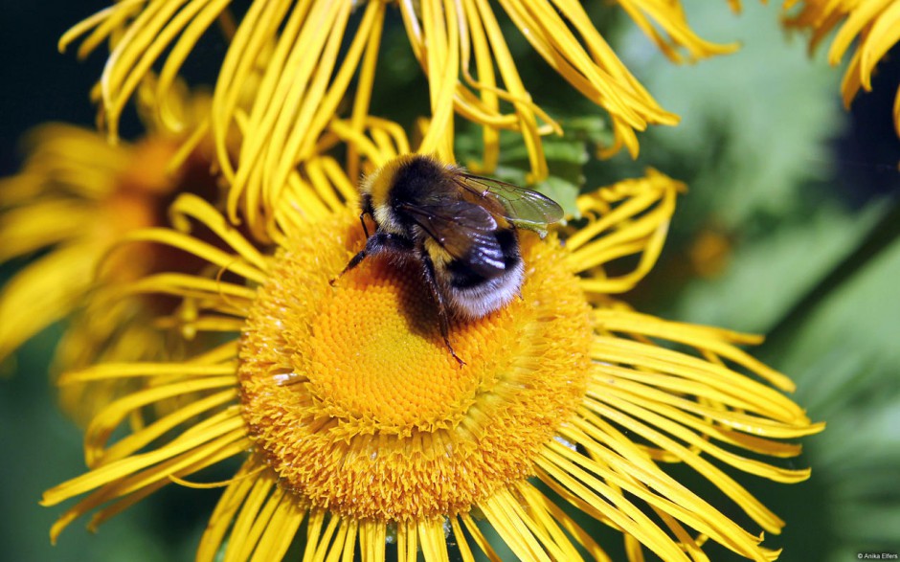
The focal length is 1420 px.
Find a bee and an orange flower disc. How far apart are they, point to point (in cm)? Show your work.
Bee: pixel (453, 233), depth ≈ 14.4 cm
Orange flower disc: pixel (402, 378), depth ≈ 15.0 cm
Offset across the image ≈ 1.6 cm
Depth offset = 15.0 - 14.4 = 0.6 cm
Total distance = √(offset across the image² + depth offset²) = √(1.6² + 0.6²) = 1.7 cm
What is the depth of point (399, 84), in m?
0.176
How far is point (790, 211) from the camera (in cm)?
19.0
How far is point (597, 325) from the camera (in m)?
0.163
